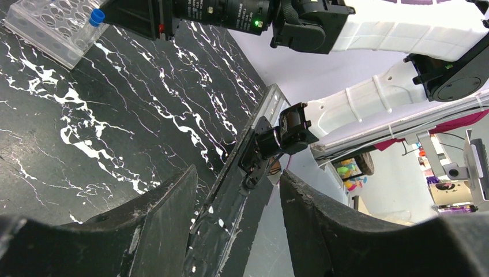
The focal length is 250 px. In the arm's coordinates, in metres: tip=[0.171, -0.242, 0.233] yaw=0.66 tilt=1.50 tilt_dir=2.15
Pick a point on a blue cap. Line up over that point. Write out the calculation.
Blue cap: at (97, 15)
Where the gripper would land: (83, 230)
Offset right in the image ~ -0.091 m (as if seen from straight overhead; perspective puts the point's pixel right of the landing spot)
Offset up in the image ~ 0.201 m
Image right, in the arm's axes = (cos(yaw), sin(yaw)) = (cos(0.66), sin(0.66)) = (0.790, 0.613)
Image up, in the arm's axes = (-sin(yaw), cos(yaw)) = (-0.613, 0.790)
Move = offset right * image right + offset up * image up = -0.091 * (0.790, 0.613) + 0.201 * (-0.613, 0.790) = (-0.195, 0.103) m
New position = tip + move = (0.171, -0.242) + (-0.195, 0.103) = (-0.024, -0.139) m
Distance to move = sqrt((-0.195)**2 + 0.103**2) = 0.221 m
Lined up before moving (within 0.02 m)? 0.221 >= 0.02, so no
